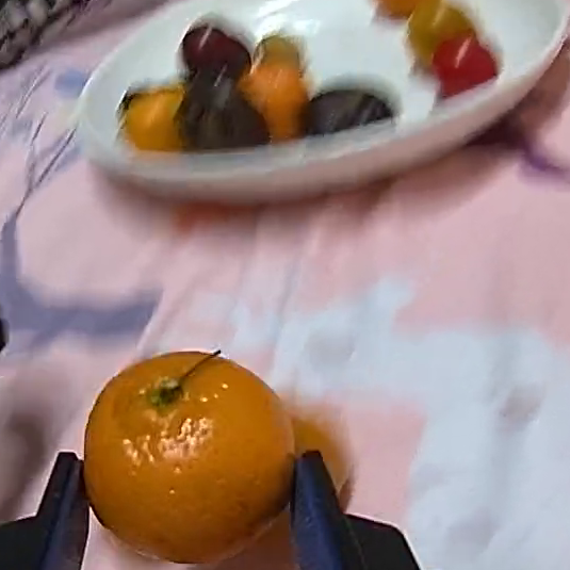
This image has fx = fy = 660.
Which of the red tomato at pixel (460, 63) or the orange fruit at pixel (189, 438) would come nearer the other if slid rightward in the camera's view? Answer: the orange fruit
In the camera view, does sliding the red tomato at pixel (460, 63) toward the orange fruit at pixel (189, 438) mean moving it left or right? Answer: left
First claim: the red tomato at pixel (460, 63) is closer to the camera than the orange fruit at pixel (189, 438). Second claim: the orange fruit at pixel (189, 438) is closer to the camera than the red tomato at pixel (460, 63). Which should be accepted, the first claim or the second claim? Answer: the second claim
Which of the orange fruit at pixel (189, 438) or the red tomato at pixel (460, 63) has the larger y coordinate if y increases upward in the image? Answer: the red tomato
